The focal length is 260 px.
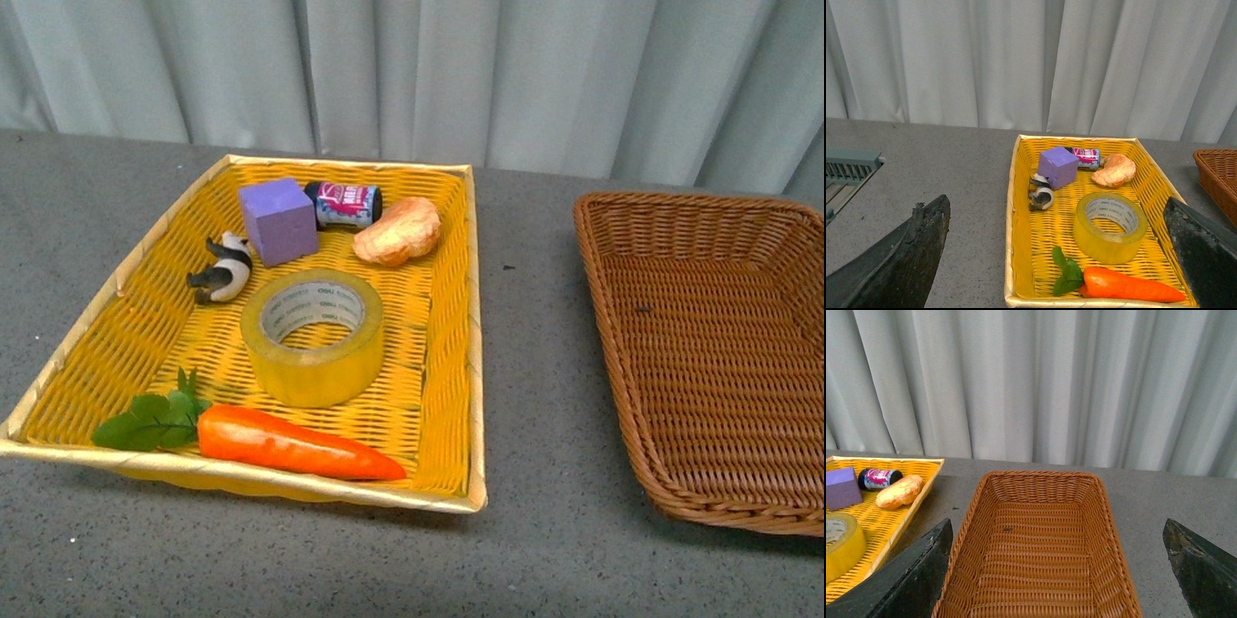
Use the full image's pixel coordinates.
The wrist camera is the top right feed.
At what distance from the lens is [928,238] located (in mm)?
81

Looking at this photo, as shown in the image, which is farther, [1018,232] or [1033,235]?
[1033,235]

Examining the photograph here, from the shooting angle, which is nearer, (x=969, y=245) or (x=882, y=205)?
(x=969, y=245)

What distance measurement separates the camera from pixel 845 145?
646 millimetres

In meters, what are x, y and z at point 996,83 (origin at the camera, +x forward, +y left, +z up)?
(0.680, 0.092, 0.197)

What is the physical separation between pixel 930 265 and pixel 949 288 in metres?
0.32

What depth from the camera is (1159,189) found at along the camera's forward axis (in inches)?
18.89

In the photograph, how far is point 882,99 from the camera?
71.7 centimetres

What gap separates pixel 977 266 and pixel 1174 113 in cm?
65.7

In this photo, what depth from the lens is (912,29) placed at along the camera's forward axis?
0.61 meters

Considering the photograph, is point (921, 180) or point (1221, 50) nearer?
point (921, 180)

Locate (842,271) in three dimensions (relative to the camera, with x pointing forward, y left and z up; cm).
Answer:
(6.2, 4.6, -2.8)

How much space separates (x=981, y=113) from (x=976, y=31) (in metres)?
0.21

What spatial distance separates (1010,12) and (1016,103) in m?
0.22

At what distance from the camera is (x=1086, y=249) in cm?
39.6

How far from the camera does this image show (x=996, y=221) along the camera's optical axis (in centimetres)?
45.8

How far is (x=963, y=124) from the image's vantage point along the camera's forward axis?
749 mm
